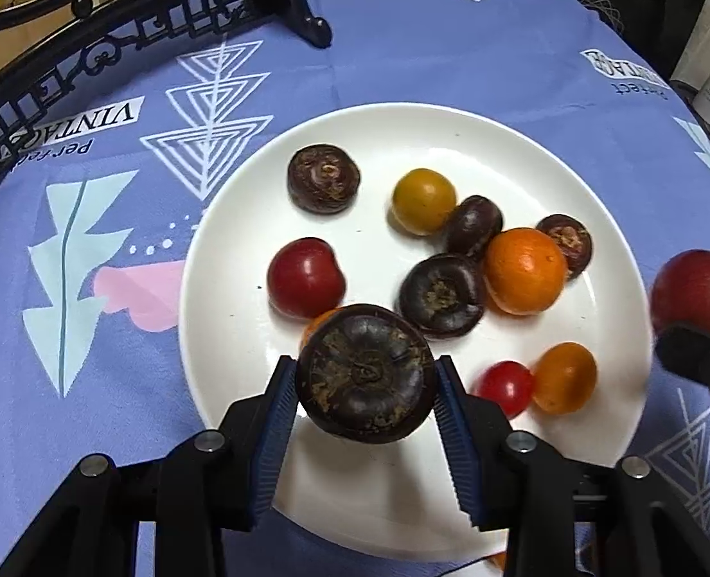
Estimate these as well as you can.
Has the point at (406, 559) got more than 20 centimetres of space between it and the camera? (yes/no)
no
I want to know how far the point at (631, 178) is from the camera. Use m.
~0.262 metres
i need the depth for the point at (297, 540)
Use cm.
~16.4 centimetres
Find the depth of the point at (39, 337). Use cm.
~19.5 centimetres
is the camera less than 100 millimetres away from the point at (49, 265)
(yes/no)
no
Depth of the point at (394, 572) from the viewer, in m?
~0.159 metres
